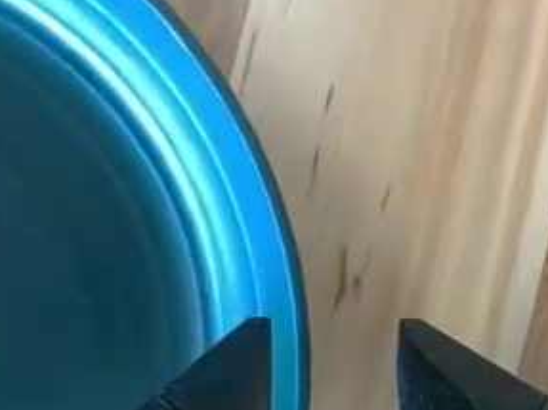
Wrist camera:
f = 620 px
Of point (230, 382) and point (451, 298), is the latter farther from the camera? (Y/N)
Y
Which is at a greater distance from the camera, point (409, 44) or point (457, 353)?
point (409, 44)
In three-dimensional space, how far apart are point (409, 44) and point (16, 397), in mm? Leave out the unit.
119
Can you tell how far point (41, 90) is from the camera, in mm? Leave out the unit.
130
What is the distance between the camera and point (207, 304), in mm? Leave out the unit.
133
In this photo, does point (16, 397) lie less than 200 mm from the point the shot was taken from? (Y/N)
Y
